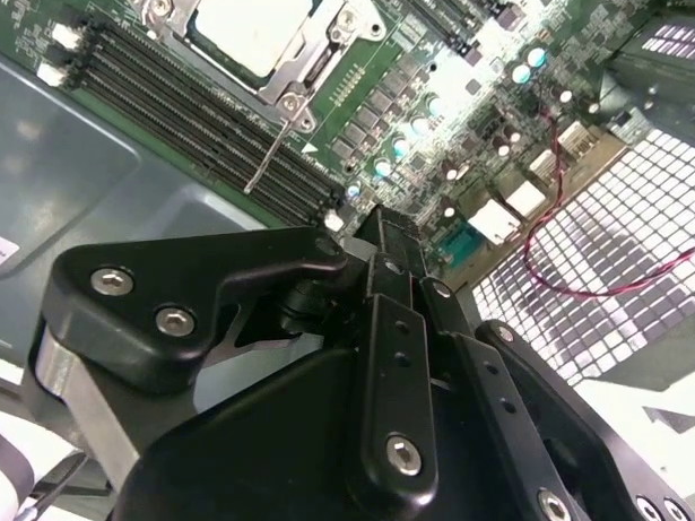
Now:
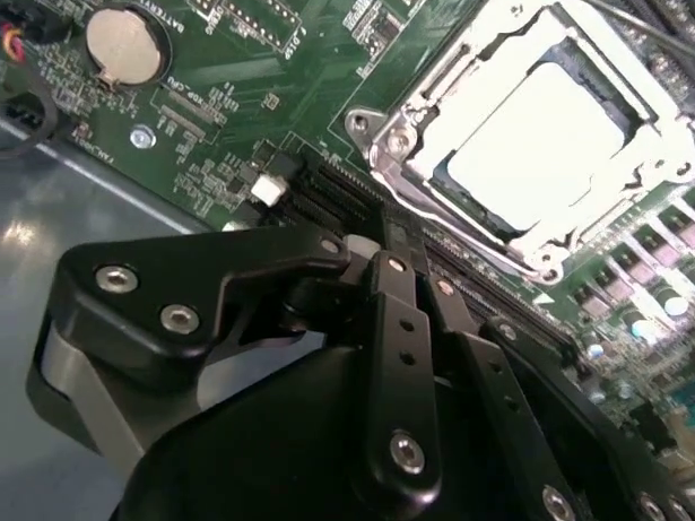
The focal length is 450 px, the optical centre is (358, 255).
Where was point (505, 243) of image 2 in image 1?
[257, 91]
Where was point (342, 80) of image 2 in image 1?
out of view
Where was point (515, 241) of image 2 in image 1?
[263, 89]
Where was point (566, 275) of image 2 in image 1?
[319, 124]
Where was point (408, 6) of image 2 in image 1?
out of view
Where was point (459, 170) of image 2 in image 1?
[204, 27]
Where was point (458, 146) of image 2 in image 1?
[197, 6]
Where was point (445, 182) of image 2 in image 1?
[197, 37]
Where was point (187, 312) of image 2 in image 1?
on the gripper
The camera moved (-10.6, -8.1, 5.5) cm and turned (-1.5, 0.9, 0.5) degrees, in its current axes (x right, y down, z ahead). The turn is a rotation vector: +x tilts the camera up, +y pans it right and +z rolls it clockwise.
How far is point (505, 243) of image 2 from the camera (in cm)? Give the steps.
Match in image 1: (257, 91)
Lens distortion: small
With the camera's turn undone = (257, 91) rotated by (1.5, -0.9, -0.5) degrees = (247, 78)
Disparity in x = 247 - 505 = -258 px
Pixels from centre = 247 - 358 = -111 px
Depth = (focal length × move right - pixels from centre × move ahead) / disparity = (450 × (-10.6) - (-111) × 5.5) / (-258) = (-4770 - (-610.5)) / (-258) = -4159.5 / (-258) = 16.1 cm
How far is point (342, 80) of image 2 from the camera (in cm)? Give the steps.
Match in image 1: out of view, so can't triangulate
Depth ≈ 13.5 cm
